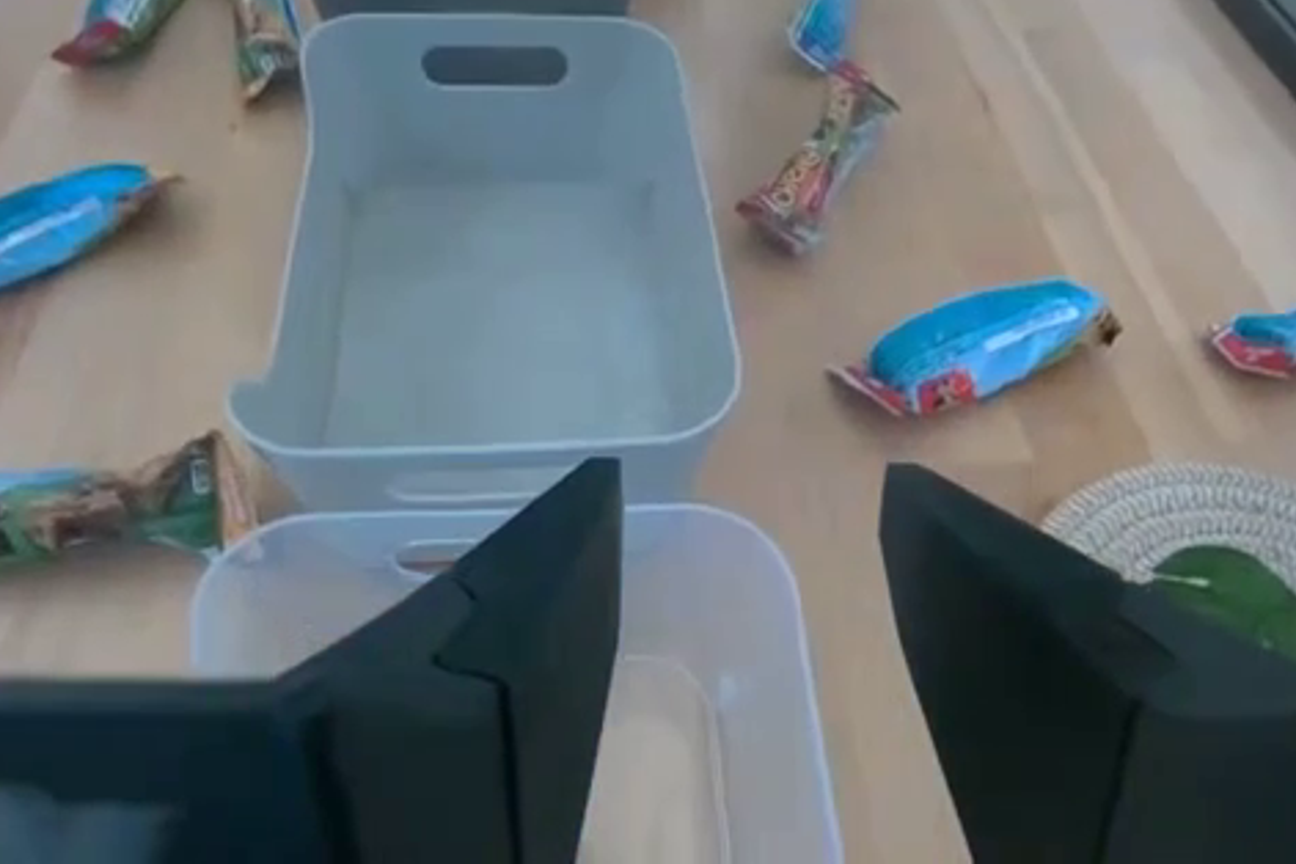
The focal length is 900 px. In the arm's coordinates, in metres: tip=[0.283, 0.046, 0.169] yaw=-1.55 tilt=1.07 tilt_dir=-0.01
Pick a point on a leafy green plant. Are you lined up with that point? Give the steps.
Leafy green plant: pixel (1214, 579)
Spot straight below the gripper: (664, 855)
Error right in the picture: about 0.147 m
Error up in the picture: about 0.060 m
Picture right, in the arm's axes = (cos(yaw), sin(yaw)) = (cos(-1.55), sin(-1.55)) = (0.021, -1.000)
Picture up, in the arm's axes = (-sin(yaw), cos(yaw)) = (1.000, 0.021)
Move = error right * picture right + error up * picture up = 0.147 * (0.021, -1.000) + 0.060 * (1.000, 0.021) = (0.063, -0.146) m
Target = tip + move = (0.283, 0.046) + (0.063, -0.146) = (0.346, -0.100) m
Length of the move = sqrt(0.063^2 + (-0.146)^2) = 0.159 m
Lined up (within 0.02 m)? 0.159 >= 0.02, so no
